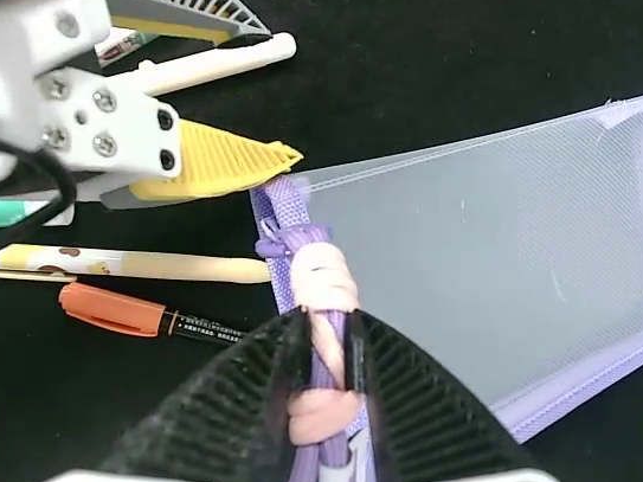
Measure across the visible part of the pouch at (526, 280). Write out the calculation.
Actual size ≈ 14.3 cm
Opposite edges: (492, 135), (559, 419)
Apparent size = √((559 − 492)² + (419 − 135)²) = 292 px
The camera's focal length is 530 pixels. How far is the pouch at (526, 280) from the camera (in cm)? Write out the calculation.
Distance from the camera = focal length × actual size ÷ apparent size = 530 × 14.3 ÷ 292 = 26.0 cm
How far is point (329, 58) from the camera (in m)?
0.254
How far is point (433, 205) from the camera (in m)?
0.243
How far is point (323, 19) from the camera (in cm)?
25.5
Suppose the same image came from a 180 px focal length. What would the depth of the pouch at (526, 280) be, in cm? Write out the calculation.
Distance from the camera = focal length × actual size ÷ apparent size = 180 × 14.3 ÷ 292 = 8.8 cm
